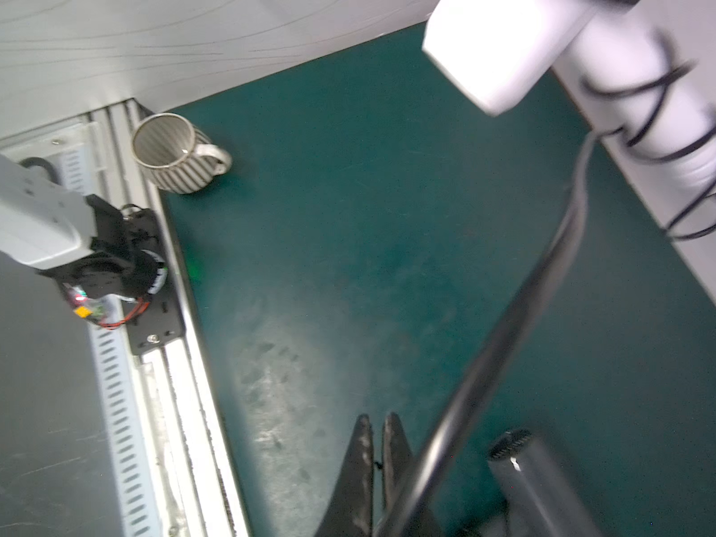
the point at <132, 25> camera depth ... 45 cm
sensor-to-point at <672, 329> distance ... 42 cm
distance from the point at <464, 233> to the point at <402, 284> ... 13 cm
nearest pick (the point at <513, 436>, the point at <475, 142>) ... the point at <513, 436>
